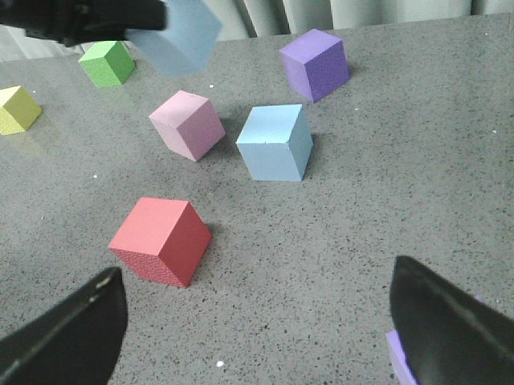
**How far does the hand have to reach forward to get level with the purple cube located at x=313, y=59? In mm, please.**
408 mm ahead.

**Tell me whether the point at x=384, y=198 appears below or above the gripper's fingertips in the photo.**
In the photo, the point at x=384, y=198 is above the gripper's fingertips.

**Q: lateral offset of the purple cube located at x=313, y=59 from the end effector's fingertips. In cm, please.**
Best guess: 6.6 cm to the right.

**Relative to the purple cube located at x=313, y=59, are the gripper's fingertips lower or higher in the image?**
The gripper's fingertips are lower in the image.

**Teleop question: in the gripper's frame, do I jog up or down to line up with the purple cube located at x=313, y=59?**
Move the gripper up.

